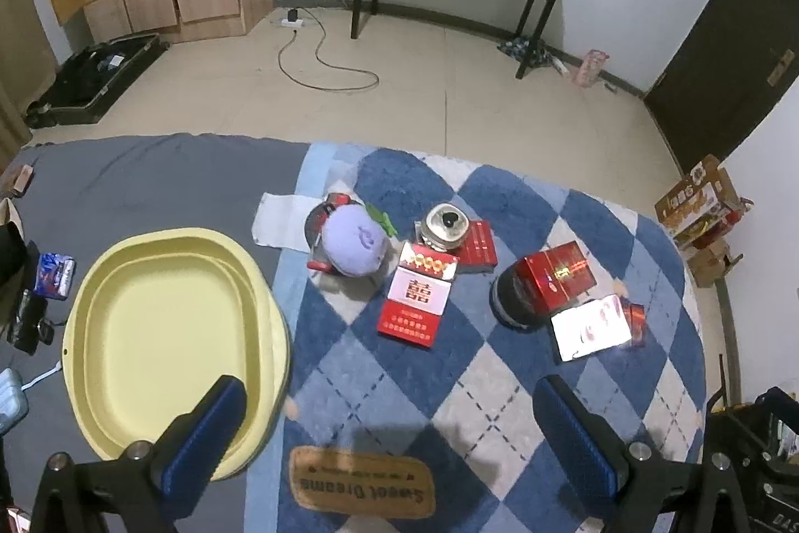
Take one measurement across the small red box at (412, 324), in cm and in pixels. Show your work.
Actual span ≈ 5.6 cm
Edges: (381, 314), (436, 332)
Span in the image = sqrt((436 - 381)^2 + (332 - 314)^2) = 58 px
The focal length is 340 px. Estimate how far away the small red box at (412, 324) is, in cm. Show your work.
Depth = focal length * actual span / span in the image = 340 * 5.6 / 58 = 32.8 cm
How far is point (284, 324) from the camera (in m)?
0.311
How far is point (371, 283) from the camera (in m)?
0.357
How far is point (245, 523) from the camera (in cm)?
25.8
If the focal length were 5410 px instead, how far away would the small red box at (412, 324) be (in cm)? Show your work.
Depth = focal length * actual span / span in the image = 5410 * 5.6 / 58 = 522.3 cm
